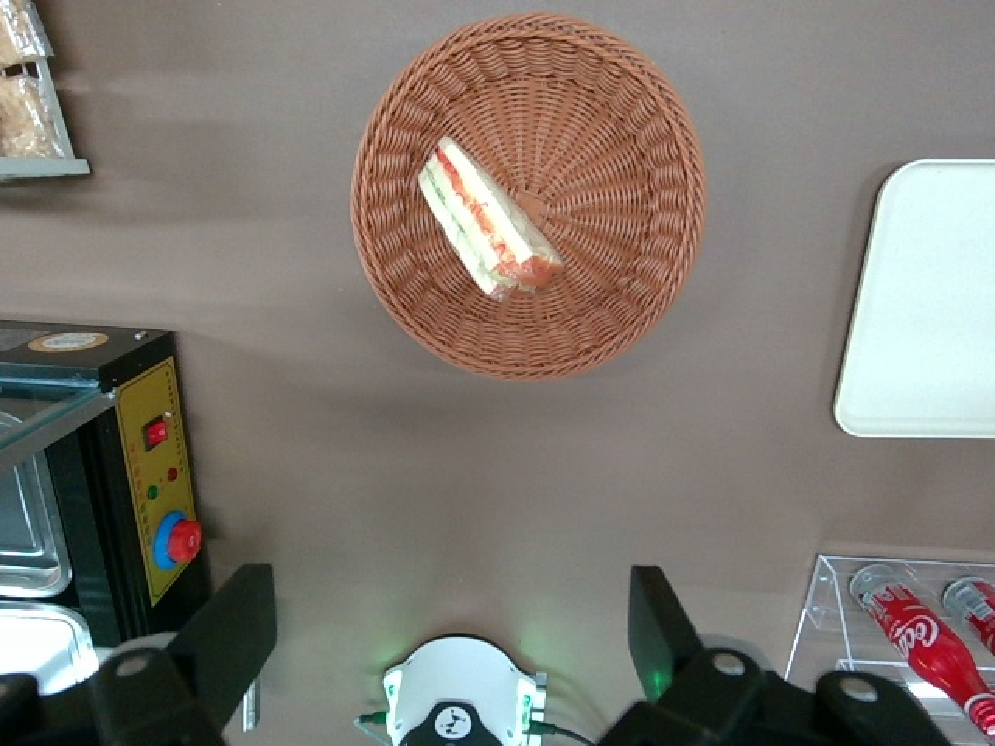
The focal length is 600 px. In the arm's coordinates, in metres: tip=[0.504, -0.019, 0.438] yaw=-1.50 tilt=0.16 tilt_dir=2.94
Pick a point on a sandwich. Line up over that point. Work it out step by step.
Sandwich: at (485, 221)
Spot straight below the gripper: (506, 289)
Gap right in the picture ≈ -0.011 m
Gap up in the picture ≈ 0.070 m
Picture right, in the arm's axes = (cos(yaw), sin(yaw)) = (cos(-1.50), sin(-1.50)) = (0.071, -0.997)
Picture up, in the arm's axes = (-sin(yaw), cos(yaw)) = (0.997, 0.071)
Move = gap right · picture right + gap up · picture up = -0.011 · (0.071, -0.997) + 0.070 · (0.997, 0.071) = (0.069, 0.016) m
Goal = tip + move = (0.504, -0.019) + (0.069, 0.016) = (0.573, -0.003) m
Length of the move = √(0.069² + 0.016²) = 0.071 m
Lined up already (within 0.02 m)? 0.071 ≥ 0.02, so no
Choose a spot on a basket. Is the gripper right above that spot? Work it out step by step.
Basket: at (529, 195)
Spot straight below the gripper: (506, 289)
Gap right in the picture ≈ 0.022 m
Gap up in the picture ≈ 0.088 m
Picture right, in the arm's axes = (cos(yaw), sin(yaw)) = (cos(-1.50), sin(-1.50)) = (0.071, -0.997)
Picture up, in the arm's axes = (-sin(yaw), cos(yaw)) = (0.997, 0.071)
Move = gap right · picture right + gap up · picture up = 0.022 · (0.071, -0.997) + 0.088 · (0.997, 0.071) = (0.089, -0.016) m
Goal = tip + move = (0.504, -0.019) + (0.089, -0.016) = (0.593, -0.035) m
Length of the move = √(0.089² + (-0.016)²) = 0.090 m
Lined up (within 0.02 m)? 0.090 ≥ 0.02, so no
